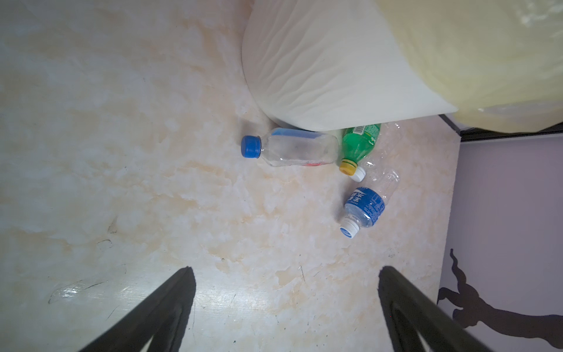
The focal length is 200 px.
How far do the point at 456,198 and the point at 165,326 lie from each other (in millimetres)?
883

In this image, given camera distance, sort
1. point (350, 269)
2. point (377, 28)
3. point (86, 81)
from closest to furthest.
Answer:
point (377, 28) → point (86, 81) → point (350, 269)

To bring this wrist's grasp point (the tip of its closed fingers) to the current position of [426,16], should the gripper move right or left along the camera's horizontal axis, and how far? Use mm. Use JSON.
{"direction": "right", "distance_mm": 71}

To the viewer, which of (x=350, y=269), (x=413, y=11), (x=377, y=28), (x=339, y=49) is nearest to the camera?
(x=413, y=11)

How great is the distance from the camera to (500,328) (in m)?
0.522

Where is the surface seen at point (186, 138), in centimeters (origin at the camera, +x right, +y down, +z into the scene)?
(-13.9, -3.8, 27.6)

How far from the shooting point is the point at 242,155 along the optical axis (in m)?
0.290

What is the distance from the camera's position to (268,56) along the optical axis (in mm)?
229

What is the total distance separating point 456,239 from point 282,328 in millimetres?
652

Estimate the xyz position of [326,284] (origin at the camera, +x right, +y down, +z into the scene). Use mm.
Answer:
(83, 217, 392)

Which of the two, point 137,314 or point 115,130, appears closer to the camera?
point 137,314

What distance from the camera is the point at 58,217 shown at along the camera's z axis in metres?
0.216

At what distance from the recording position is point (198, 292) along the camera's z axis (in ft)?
0.925

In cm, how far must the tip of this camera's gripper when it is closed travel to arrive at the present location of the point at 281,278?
28.3

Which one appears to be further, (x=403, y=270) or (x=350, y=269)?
(x=403, y=270)

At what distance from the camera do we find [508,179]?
591mm

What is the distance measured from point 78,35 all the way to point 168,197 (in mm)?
199

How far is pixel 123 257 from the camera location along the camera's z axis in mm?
243

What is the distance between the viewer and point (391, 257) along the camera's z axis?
0.489 metres

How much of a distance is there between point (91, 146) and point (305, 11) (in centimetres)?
26.9

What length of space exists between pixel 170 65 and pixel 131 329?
29.2 cm

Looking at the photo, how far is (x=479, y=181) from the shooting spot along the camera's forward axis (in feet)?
2.119

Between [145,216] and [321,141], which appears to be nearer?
[145,216]

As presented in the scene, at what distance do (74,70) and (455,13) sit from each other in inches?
13.61

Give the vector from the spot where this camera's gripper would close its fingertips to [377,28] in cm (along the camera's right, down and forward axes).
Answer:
(5.8, -13.1, 2.7)

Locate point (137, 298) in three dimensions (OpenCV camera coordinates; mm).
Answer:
(-187, 155, 249)

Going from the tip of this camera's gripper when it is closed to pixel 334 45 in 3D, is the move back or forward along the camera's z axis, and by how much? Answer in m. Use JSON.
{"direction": "forward", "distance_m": 0.058}
